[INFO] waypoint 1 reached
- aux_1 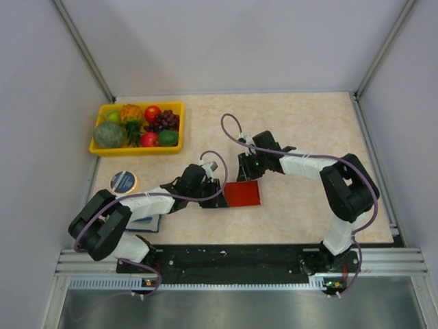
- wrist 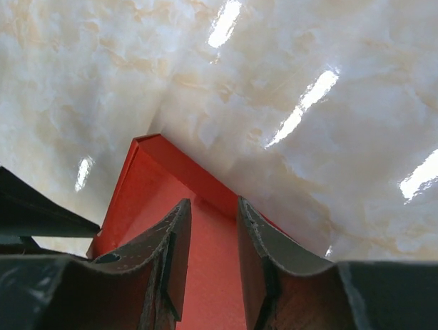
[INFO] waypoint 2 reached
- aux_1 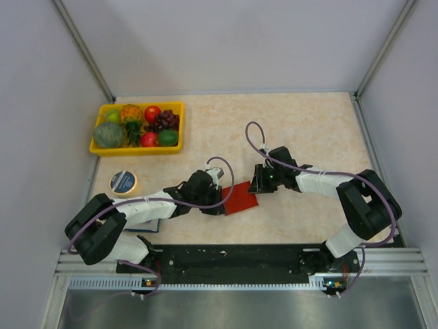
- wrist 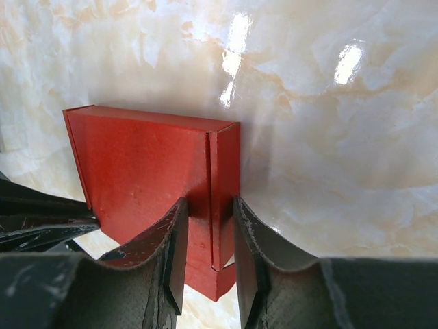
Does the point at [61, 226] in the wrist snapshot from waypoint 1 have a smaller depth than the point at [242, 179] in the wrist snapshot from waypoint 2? No.
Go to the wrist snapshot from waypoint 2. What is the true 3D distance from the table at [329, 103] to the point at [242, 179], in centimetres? 6.2 cm.
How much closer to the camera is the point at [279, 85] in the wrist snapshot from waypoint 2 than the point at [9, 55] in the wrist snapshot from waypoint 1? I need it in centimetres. 12.2 cm.
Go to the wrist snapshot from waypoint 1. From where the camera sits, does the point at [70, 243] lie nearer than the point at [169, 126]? No.
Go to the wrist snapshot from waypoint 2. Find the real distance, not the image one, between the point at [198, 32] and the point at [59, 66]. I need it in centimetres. 14.3 cm.
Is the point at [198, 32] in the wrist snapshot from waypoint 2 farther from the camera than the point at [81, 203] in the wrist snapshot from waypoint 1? No.
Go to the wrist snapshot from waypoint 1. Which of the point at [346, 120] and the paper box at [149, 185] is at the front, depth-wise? The point at [346, 120].
